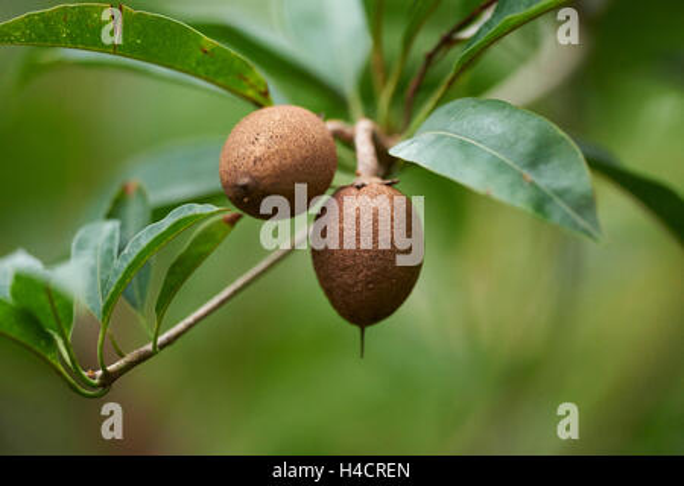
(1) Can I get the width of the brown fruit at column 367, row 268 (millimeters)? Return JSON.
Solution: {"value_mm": 42}
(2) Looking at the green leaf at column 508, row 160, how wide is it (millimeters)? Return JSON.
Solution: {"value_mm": 33}
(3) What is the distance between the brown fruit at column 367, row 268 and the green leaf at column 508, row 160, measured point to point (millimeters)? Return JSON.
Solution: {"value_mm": 70}
